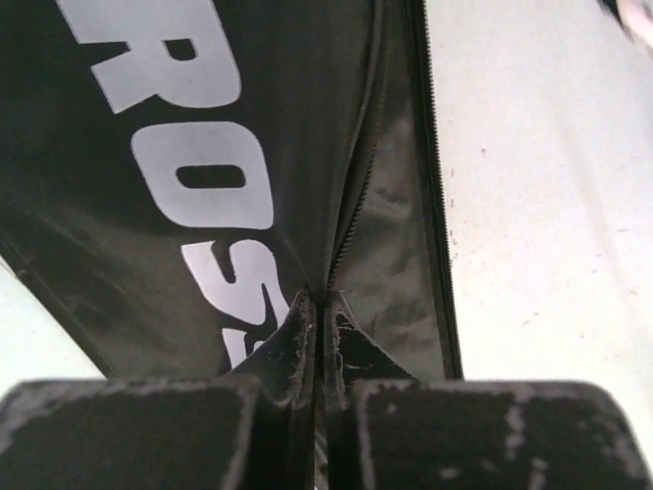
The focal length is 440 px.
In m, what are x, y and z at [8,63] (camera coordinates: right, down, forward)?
(-0.120, -0.069, 0.164)

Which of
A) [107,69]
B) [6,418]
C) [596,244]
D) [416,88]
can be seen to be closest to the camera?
[6,418]

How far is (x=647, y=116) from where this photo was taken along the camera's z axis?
224 mm

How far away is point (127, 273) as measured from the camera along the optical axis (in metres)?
0.192

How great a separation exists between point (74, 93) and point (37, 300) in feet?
0.297

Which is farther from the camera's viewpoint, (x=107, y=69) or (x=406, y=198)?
(x=406, y=198)

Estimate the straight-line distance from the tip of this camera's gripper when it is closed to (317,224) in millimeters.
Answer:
51

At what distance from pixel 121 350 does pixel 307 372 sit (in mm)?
154

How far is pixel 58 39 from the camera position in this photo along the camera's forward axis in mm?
165

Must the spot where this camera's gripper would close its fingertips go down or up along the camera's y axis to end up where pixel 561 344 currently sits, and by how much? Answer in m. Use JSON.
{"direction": "down", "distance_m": 0.039}

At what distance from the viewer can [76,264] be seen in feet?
0.617

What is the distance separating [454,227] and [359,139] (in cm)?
6.9

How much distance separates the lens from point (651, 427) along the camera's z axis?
28.6 cm

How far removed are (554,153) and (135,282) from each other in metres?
0.211

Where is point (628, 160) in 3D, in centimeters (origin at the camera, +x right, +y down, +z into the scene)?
(15.9, -4.4, 22.9)

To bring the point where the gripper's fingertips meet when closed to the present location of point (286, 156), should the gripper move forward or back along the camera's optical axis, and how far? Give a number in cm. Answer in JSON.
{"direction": "forward", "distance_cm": 4.0}

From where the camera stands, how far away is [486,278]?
0.758ft

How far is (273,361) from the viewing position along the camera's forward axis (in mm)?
86

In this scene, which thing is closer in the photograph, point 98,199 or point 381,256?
point 98,199

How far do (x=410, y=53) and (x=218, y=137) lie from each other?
0.091 meters

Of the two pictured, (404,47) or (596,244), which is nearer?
(404,47)

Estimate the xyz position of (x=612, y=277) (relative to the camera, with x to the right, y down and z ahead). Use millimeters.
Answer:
(162, 18, 247)

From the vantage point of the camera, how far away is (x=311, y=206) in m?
0.192

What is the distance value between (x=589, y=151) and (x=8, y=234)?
0.274 m

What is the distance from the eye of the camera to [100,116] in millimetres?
176

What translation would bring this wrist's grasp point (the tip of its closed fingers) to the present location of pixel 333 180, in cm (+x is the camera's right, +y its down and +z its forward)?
(0.4, -4.6, 4.0)

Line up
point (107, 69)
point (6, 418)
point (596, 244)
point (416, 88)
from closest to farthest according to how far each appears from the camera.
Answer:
point (6, 418) → point (107, 69) → point (416, 88) → point (596, 244)
